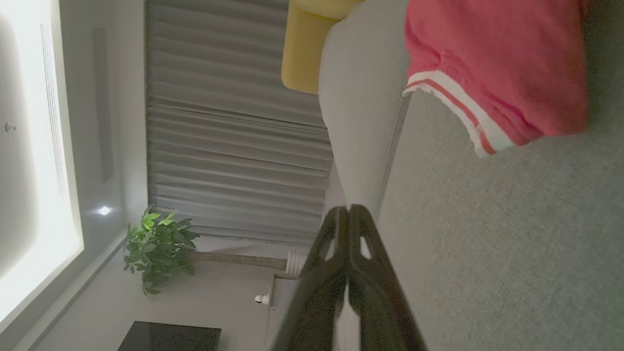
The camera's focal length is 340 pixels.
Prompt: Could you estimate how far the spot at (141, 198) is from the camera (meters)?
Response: 4.142m.

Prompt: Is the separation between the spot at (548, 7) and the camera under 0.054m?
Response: Nope.

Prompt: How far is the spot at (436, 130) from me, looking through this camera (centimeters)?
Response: 28.5cm.

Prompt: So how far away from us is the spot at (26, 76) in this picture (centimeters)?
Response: 267.5cm.

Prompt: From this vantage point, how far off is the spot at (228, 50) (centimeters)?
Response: 356.5cm.

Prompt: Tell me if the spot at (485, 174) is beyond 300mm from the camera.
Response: Nope.

